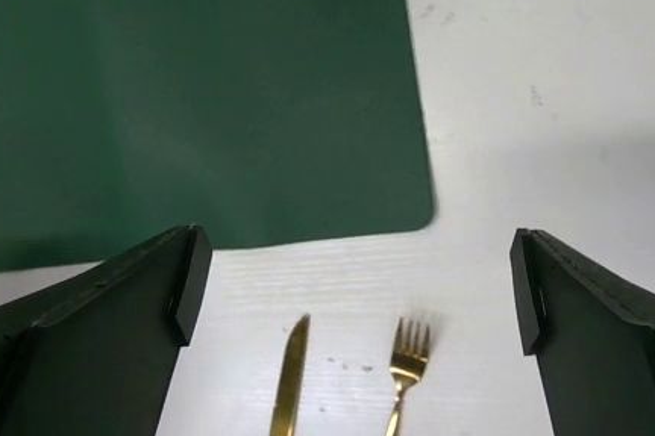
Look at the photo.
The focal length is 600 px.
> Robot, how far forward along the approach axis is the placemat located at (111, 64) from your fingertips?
25.2cm
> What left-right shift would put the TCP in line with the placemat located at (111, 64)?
left 19.2cm
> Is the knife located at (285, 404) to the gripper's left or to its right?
left
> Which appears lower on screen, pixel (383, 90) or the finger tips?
the finger tips
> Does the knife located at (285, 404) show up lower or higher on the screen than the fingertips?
lower
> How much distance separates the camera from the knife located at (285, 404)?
42.1cm
